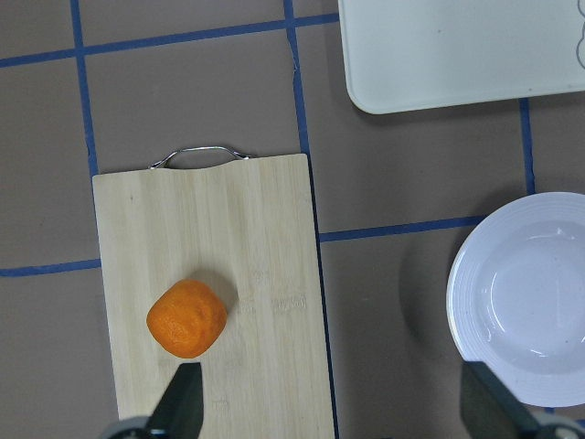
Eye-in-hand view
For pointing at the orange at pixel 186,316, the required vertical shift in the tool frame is down.
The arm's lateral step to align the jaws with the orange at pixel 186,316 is 12cm left.
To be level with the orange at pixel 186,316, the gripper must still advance 25cm.
